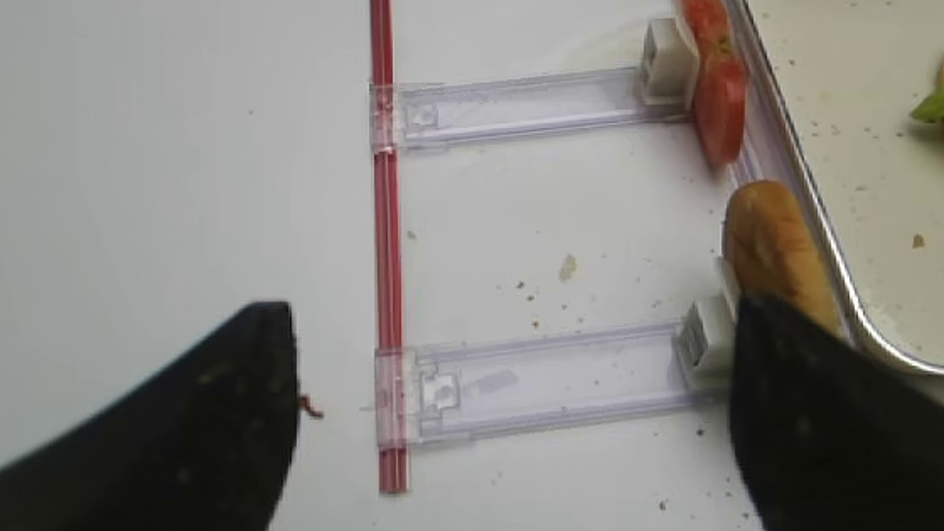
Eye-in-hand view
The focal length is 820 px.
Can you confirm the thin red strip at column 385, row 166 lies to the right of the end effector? No.
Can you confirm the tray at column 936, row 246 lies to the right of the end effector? Yes.
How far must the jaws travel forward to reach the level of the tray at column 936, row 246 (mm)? About 201mm.
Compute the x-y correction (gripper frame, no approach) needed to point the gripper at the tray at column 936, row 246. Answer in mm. Right by 176mm, down by 85mm.
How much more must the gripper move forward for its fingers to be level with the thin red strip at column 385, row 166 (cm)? About 23.9cm.
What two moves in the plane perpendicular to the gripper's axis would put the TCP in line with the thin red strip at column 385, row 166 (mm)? Left by 54mm, down by 63mm.
